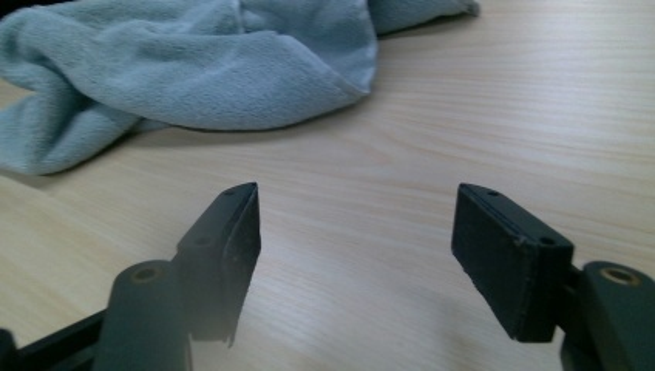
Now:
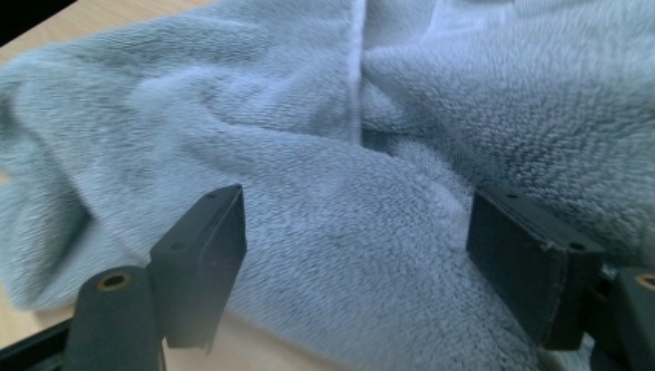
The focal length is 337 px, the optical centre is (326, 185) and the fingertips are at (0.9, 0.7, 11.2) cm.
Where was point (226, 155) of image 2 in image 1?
[166, 47]
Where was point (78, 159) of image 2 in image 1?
[70, 60]
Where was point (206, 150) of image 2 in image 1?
[155, 46]
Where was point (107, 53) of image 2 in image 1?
[77, 13]
